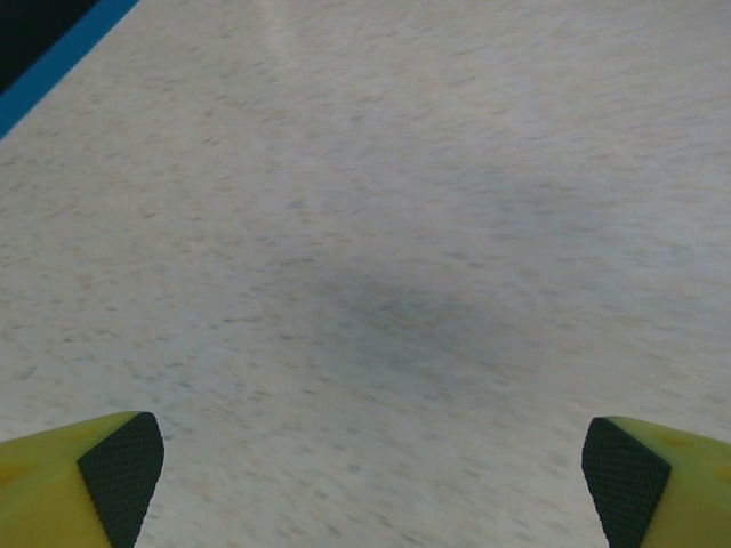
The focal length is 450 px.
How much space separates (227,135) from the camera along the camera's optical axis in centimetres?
30.1

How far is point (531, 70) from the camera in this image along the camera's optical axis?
12.50 inches

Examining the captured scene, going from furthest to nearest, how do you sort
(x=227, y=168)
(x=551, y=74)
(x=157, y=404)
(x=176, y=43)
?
(x=176, y=43) → (x=551, y=74) → (x=227, y=168) → (x=157, y=404)

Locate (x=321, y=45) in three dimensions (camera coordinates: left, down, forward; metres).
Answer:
(0.034, -0.174, 0.337)

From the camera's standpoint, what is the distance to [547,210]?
0.873ft

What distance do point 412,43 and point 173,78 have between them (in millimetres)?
181

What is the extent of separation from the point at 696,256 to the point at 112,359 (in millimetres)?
328

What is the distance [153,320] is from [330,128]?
0.17 meters

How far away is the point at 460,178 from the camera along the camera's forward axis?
0.912 ft

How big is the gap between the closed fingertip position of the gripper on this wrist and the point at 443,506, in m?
0.13

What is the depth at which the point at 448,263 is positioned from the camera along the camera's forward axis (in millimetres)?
253

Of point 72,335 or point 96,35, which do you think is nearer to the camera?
point 72,335

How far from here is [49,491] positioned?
0.207ft

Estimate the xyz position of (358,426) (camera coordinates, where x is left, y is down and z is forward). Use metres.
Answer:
(0.004, 0.075, 0.216)

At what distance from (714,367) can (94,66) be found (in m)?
0.45

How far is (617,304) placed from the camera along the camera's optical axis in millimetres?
239

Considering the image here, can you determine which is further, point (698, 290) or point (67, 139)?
point (67, 139)

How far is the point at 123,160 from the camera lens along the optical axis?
0.29m

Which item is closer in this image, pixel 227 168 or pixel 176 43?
pixel 227 168

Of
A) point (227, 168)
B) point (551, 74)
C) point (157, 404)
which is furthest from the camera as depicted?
point (551, 74)

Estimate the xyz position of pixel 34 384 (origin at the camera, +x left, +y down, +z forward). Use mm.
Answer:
(173, 58, 230)

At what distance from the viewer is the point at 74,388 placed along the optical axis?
229mm

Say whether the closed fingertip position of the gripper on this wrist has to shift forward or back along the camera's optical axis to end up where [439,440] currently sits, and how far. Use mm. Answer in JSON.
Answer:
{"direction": "forward", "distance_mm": 119}

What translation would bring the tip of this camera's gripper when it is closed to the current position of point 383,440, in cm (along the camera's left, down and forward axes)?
(-0.7, 4.6, 12.0)

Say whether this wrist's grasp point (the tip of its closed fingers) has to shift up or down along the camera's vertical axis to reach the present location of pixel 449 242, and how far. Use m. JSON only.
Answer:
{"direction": "up", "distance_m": 0.052}
